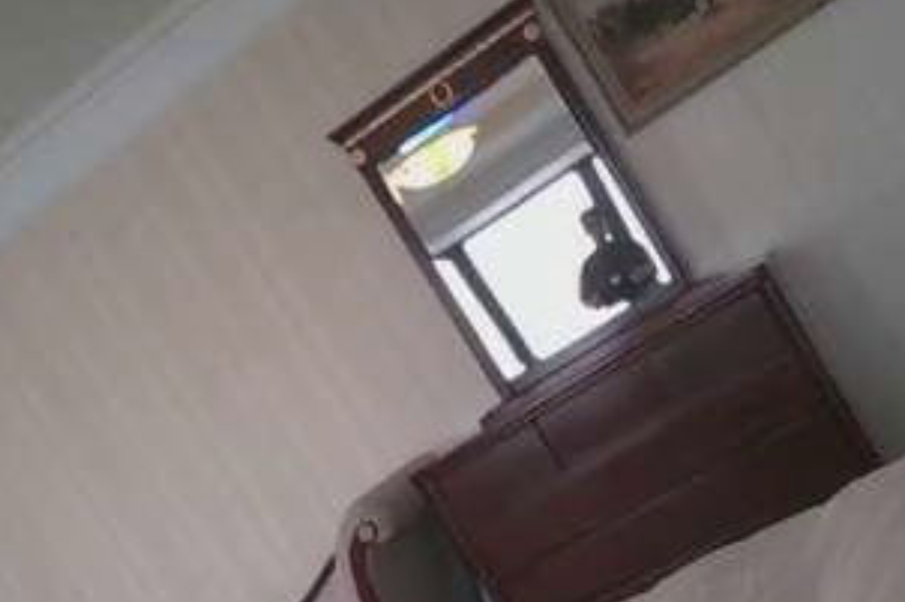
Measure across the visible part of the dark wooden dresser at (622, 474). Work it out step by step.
True size ≈ 112.3 cm
Edges: (472, 565), (813, 360)
Size in pixels = √((813 − 472)² + (565 − 360)²) = 398 px
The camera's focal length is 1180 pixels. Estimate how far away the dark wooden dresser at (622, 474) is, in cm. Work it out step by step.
Depth = focal length × true size ÷ size in pixels = 1180 × 112.3 ÷ 398 = 332.9 cm
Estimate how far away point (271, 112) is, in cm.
372.8
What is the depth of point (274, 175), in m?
3.777
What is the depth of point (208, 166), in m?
3.813
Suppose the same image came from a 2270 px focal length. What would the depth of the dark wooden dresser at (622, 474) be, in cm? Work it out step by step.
Depth = focal length × true size ÷ size in pixels = 2270 × 112.3 ÷ 398 = 640.5 cm
